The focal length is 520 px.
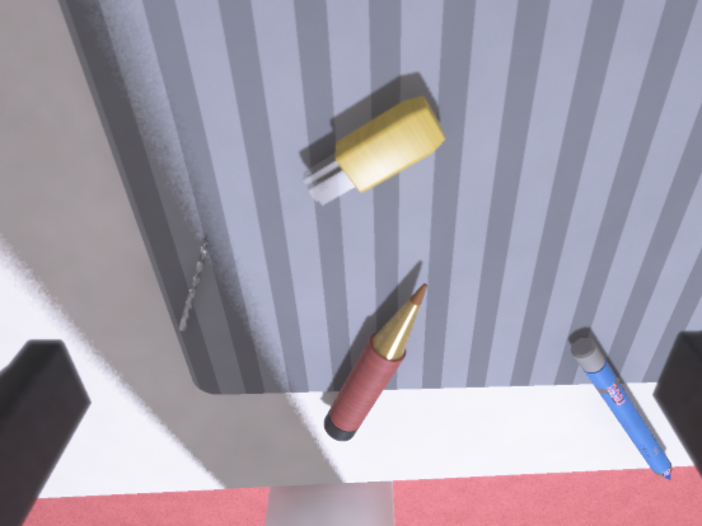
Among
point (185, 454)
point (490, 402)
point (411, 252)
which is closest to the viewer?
point (411, 252)

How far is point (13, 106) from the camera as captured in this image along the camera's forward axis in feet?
0.575

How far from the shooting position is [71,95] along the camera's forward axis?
17.3cm

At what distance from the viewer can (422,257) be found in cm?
20.9

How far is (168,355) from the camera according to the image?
9.75 inches

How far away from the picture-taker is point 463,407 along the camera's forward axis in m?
0.270

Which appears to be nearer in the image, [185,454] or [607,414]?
[607,414]

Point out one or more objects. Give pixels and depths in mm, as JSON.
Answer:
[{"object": "plug", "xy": [377, 150], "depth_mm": 166}, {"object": "marker", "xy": [373, 371], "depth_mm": 226}]

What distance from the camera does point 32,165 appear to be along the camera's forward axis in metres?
0.189

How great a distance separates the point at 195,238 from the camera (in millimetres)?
205

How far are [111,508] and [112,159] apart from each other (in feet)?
6.104

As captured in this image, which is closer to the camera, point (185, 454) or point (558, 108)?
point (558, 108)

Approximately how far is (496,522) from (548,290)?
5.956 ft

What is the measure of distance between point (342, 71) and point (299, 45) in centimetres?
1.5

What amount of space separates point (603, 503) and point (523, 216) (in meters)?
1.851

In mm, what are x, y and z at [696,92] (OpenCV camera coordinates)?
(114, -56, 166)

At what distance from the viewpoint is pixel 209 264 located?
0.698ft

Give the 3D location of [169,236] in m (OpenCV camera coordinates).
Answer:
(-0.070, -0.010, 0.205)
